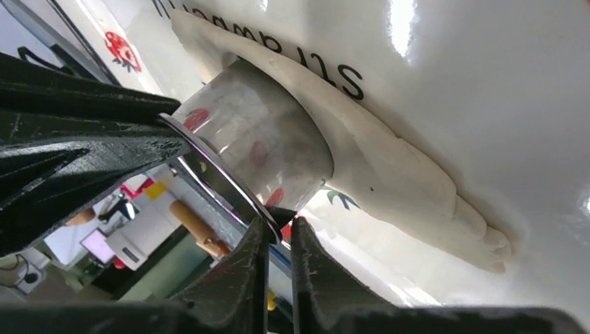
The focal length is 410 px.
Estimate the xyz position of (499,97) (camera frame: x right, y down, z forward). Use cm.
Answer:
(3.6, -1.2, 7.2)

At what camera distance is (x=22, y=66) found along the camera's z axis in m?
0.123

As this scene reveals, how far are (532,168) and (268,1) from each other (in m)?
0.072

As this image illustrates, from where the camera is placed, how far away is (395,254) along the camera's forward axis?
0.167 metres

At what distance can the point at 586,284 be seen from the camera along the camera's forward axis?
0.092 m

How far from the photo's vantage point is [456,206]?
103 millimetres

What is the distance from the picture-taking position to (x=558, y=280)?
9.8cm

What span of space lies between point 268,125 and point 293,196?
0.025m

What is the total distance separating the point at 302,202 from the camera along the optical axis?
139 millimetres

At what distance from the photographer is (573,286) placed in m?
0.096

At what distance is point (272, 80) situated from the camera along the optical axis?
0.124m

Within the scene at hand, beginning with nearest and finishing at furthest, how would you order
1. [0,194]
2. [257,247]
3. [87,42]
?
[257,247]
[0,194]
[87,42]

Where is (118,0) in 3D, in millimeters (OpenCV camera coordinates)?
(-85, -80, 193)

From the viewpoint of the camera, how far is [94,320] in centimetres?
3.3

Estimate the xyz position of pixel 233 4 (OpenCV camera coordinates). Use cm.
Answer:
(-1.8, -4.7, 11.6)

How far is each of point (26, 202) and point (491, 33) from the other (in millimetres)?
152

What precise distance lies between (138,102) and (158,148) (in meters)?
0.018

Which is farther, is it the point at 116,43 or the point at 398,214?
the point at 116,43

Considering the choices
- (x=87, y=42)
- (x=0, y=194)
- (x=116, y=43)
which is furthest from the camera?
(x=87, y=42)

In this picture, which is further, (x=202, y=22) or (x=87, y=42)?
(x=87, y=42)

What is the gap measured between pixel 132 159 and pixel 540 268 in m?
0.128

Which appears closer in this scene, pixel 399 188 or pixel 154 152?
pixel 399 188
